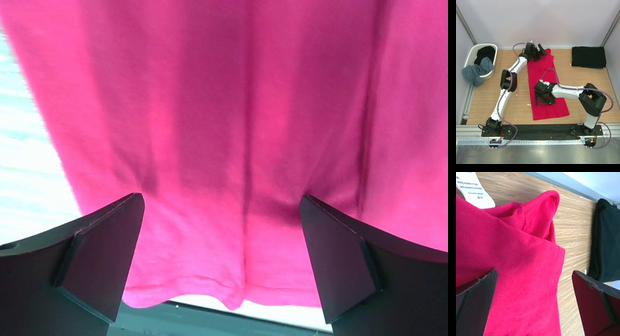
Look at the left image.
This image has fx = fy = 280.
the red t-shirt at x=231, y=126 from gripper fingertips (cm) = 4
